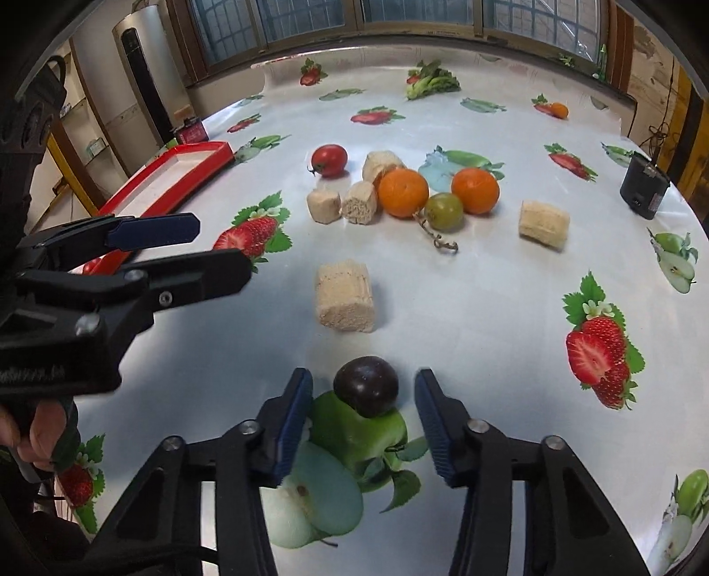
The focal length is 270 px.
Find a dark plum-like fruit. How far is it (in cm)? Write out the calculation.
Location: (368, 383)
Endpoints: (343, 365), (394, 404)
Size in pixels = sqrt((394 - 343)^2 + (404 - 365)^2) = 64 px
Actual size ≈ 2.8 cm
Depth = focal length * actual size / size in pixels = 270 * 2.8 / 64 = 11.8 cm
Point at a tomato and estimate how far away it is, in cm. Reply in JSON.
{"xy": [328, 161], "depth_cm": 21.0}
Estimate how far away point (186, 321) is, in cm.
16.3
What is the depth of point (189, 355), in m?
0.148
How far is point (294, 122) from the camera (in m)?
0.340
